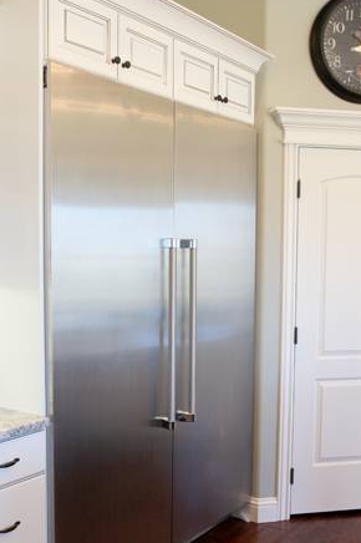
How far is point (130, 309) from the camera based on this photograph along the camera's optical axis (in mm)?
2633

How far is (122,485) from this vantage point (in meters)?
2.62

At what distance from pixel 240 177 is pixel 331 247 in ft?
2.24

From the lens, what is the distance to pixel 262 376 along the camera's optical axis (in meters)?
3.49

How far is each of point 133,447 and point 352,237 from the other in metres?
1.76

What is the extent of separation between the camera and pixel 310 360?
3568mm

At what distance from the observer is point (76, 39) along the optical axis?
2413 mm

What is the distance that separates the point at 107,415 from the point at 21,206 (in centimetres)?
88

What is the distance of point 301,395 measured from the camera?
3.56 metres

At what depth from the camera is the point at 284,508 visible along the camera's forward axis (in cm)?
353

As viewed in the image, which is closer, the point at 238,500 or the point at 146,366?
the point at 146,366

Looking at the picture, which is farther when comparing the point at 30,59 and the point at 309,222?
the point at 309,222

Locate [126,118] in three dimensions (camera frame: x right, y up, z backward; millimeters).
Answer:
(-217, 612, -2608)

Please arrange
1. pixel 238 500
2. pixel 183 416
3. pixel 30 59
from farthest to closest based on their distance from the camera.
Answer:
pixel 238 500 > pixel 183 416 > pixel 30 59

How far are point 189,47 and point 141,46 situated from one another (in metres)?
0.36

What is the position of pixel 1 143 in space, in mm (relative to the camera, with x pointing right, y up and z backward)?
(-664, 473, -2414)

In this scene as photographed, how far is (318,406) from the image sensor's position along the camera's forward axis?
3590 millimetres

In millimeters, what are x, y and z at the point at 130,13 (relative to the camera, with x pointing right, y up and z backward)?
(-203, 1040, -2633)

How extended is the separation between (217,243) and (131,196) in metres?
0.68

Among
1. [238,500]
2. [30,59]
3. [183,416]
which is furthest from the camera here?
[238,500]

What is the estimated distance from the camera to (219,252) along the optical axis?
319 centimetres

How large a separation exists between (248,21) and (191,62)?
0.72 meters

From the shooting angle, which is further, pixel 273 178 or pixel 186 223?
pixel 273 178
